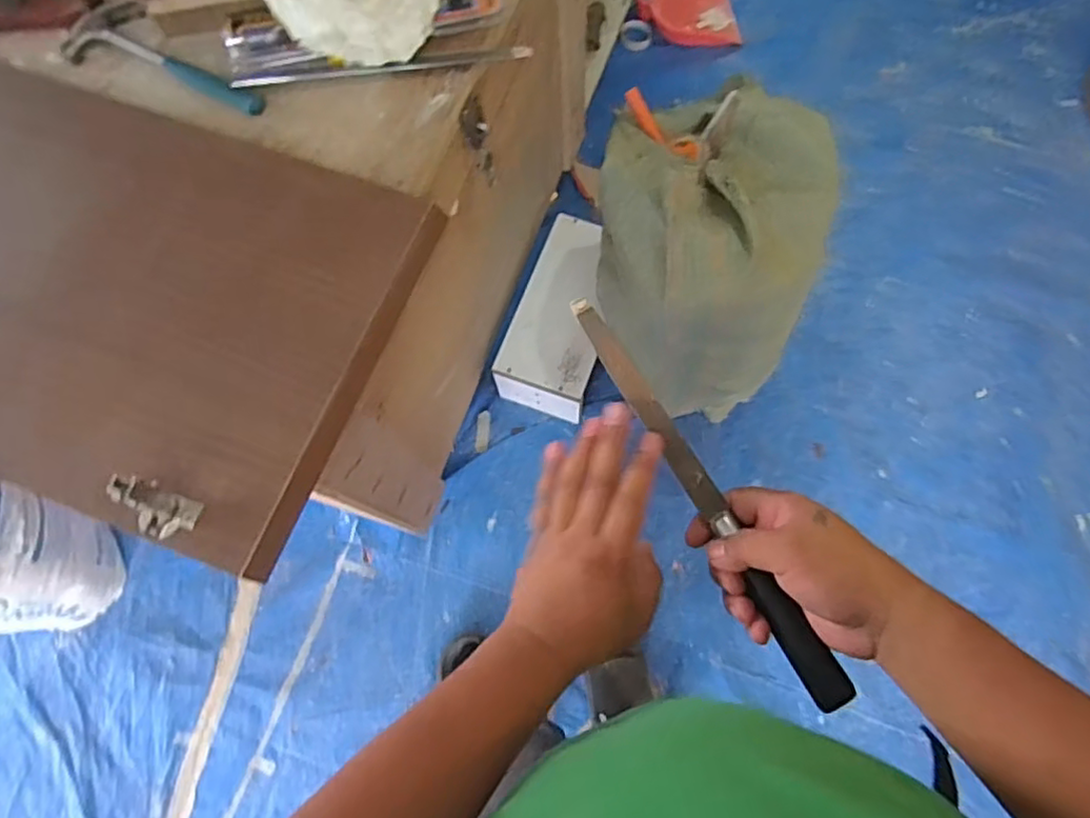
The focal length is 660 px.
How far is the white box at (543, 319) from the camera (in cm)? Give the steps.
Opposite edges: (592, 222), (530, 408)
Actual size ≈ 40.4 cm
Apparent size = √((592 − 530)² + (408 − 222)²) = 196 px
Depth = focal length × actual size / apparent size = 660 × 40.4 / 196 = 136.0 cm
